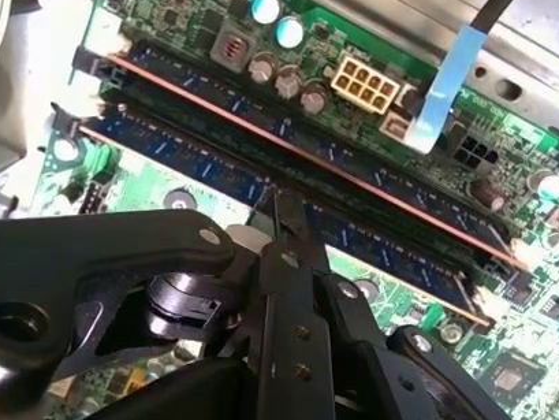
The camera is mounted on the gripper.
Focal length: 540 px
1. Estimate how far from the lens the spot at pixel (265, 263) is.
0.119 m
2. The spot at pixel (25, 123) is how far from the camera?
0.194 m
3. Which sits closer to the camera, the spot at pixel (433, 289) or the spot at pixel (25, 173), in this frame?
The spot at pixel (433, 289)
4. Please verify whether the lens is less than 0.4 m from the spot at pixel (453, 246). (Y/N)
Y
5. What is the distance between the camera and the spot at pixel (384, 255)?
0.173 m
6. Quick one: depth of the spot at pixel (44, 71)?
0.187 m
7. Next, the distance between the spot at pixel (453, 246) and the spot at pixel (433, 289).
0.027 m
